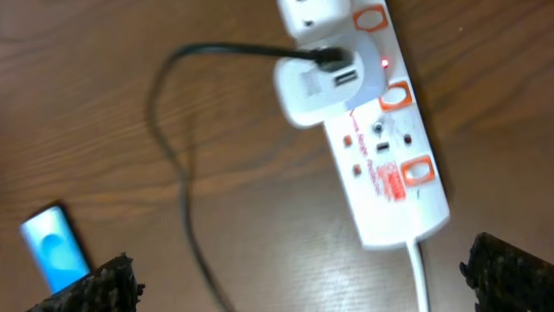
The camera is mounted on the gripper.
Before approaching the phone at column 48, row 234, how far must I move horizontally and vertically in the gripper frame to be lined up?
It's 0.286 meters to the left and 0.178 meters down.
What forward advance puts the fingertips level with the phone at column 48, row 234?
That'd be 0.239 meters.
